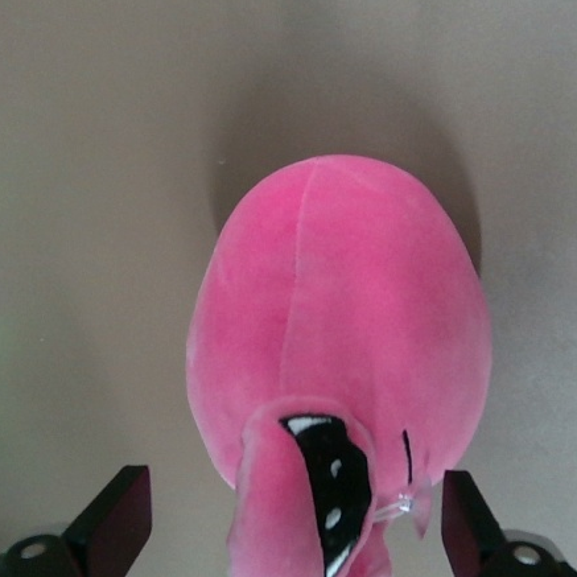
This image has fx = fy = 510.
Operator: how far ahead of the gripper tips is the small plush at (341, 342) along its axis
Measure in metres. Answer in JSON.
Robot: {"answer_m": 0.017}
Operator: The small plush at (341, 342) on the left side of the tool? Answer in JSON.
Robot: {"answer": false}
